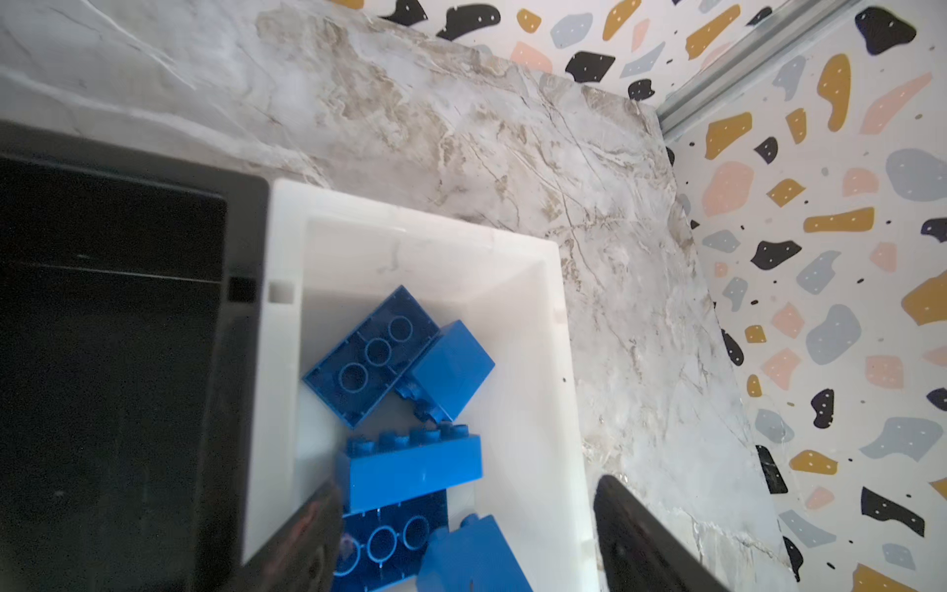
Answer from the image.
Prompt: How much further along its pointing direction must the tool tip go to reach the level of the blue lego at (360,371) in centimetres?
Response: Estimated 6.8 cm.

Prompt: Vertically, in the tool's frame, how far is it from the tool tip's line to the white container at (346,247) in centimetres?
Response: About 5.1 cm up.

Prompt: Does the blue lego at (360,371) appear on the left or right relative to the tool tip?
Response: Left, judging by the image.

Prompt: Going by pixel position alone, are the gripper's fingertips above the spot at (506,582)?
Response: Yes.

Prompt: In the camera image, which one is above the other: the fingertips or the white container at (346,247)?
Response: In the camera image, the white container at (346,247) is above the fingertips.

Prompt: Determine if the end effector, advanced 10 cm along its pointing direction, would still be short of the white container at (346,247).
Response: no

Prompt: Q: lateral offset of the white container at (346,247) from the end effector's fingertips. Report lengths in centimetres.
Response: Roughly 4.5 cm left for the white container at (346,247).

